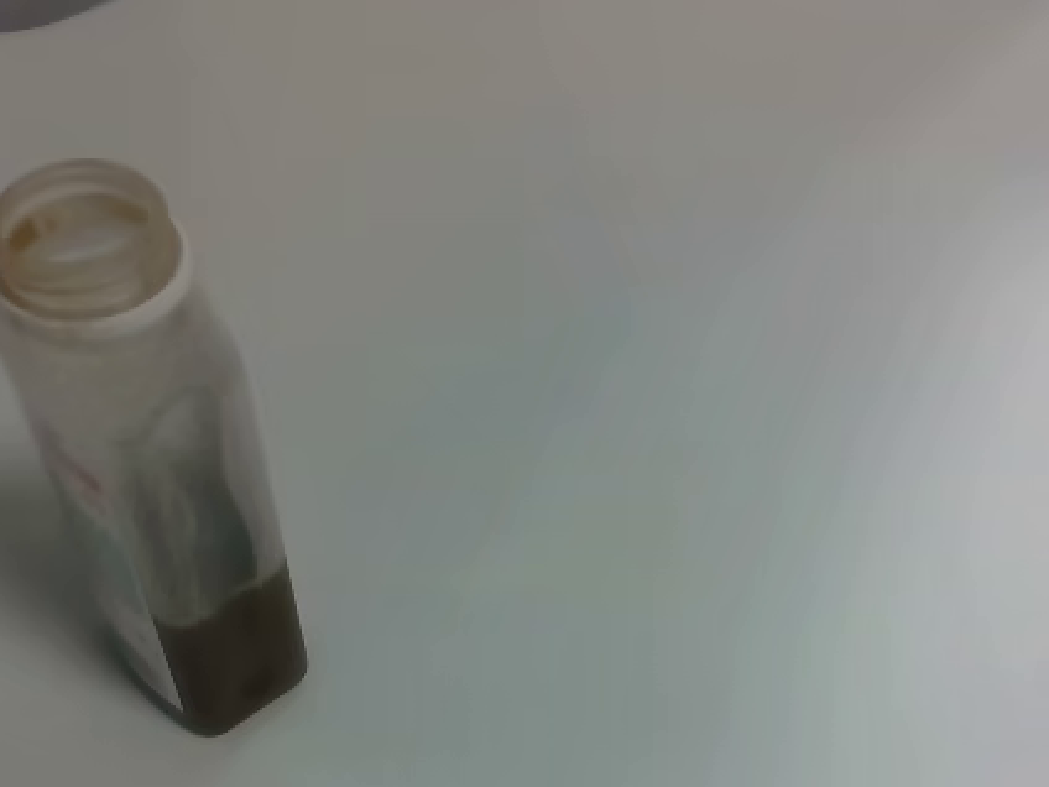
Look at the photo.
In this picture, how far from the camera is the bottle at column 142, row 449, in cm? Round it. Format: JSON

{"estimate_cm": 33}

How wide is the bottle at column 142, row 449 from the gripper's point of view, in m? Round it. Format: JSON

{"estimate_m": 0.05}

